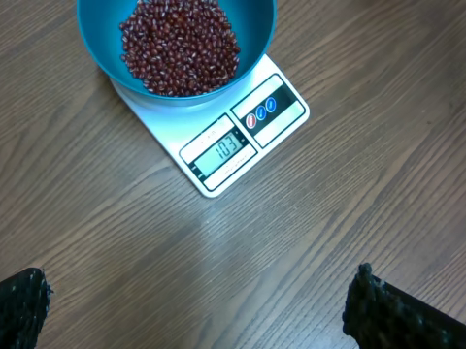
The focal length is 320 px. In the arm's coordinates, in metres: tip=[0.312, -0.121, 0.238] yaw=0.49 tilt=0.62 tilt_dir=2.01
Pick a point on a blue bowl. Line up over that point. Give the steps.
Blue bowl: at (251, 14)
Spot straight below the gripper: (192, 243)
Gap right in the image ≈ 0.055 m
Gap up in the image ≈ 0.224 m
Image right, in the arm's axes = (cos(yaw), sin(yaw)) = (cos(0.49), sin(0.49)) = (0.882, 0.471)
Image up, in the arm's axes = (-sin(yaw), cos(yaw)) = (-0.471, 0.882)
Move = gap right × image right + gap up × image up = 0.055 × (0.882, 0.471) + 0.224 × (-0.471, 0.882) = (-0.057, 0.223) m
New position = tip + move = (0.312, -0.121) + (-0.057, 0.223) = (0.255, 0.102) m
Length of the move = √((-0.057)² + 0.223²) = 0.230 m
Lined up before moving (within 0.02 m)? 0.230 ≥ 0.02, so no
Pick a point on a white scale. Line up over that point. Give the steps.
White scale: at (218, 134)
Spot straight below the gripper: (192, 243)
Gap right in the image ≈ 0.026 m
Gap up in the image ≈ 0.115 m
Image right, in the arm's axes = (cos(yaw), sin(yaw)) = (cos(0.49), sin(0.49)) = (0.882, 0.471)
Image up, in the arm's axes = (-sin(yaw), cos(yaw)) = (-0.471, 0.882)
Move = gap right × image right + gap up × image up = 0.026 × (0.882, 0.471) + 0.115 × (-0.471, 0.882) = (-0.031, 0.114) m
New position = tip + move = (0.312, -0.121) + (-0.031, 0.114) = (0.281, -0.007) m
Length of the move = √((-0.031)² + 0.114²) = 0.118 m
Lined up before moving (within 0.02 m)? 0.118 ≥ 0.02, so no
